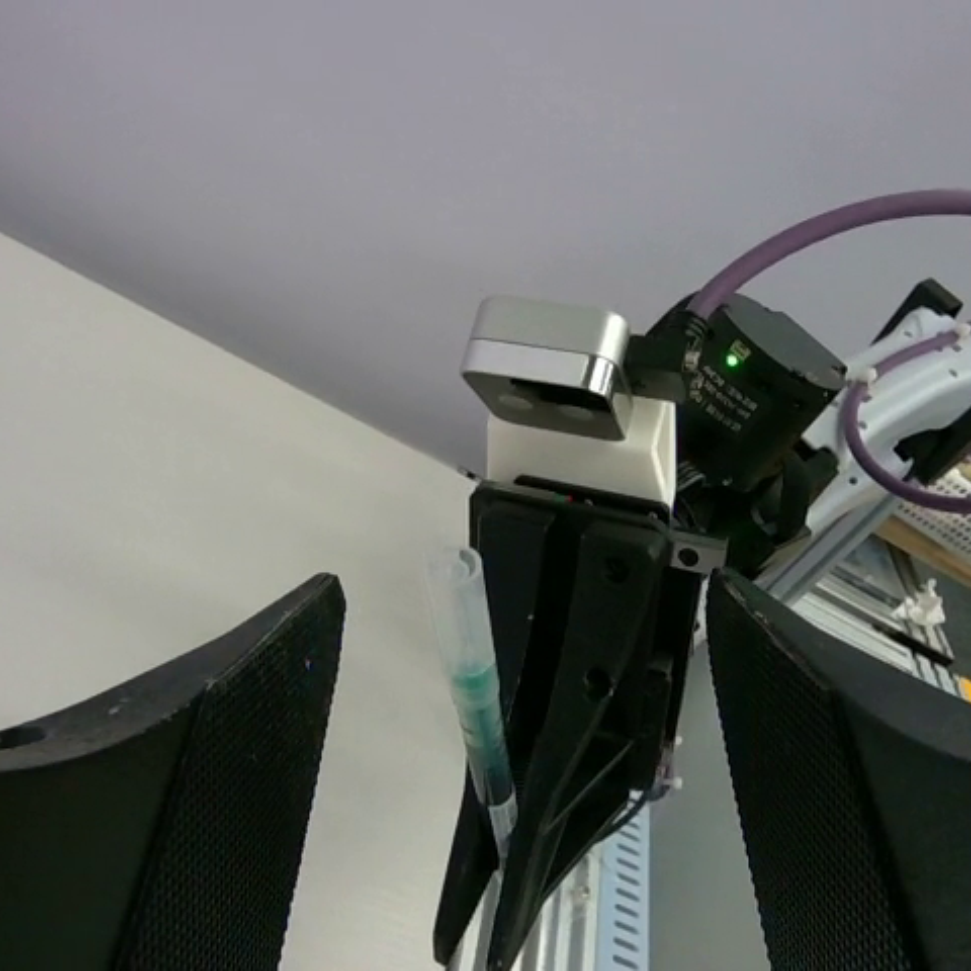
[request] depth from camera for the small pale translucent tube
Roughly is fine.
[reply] Somewhere near 6 inches.
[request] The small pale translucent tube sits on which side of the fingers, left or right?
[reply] The small pale translucent tube? left.
